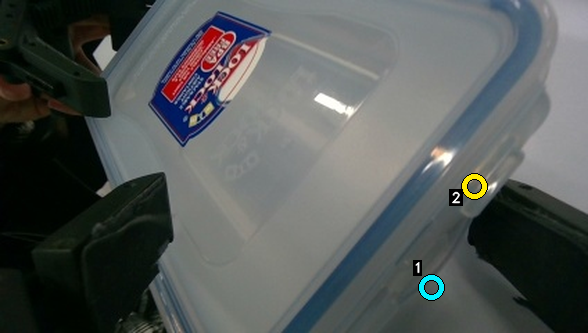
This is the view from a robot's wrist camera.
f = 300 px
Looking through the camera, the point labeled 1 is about 115 millimeters away.
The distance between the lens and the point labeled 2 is 76 millimeters.
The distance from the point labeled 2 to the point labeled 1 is 57 millimeters.
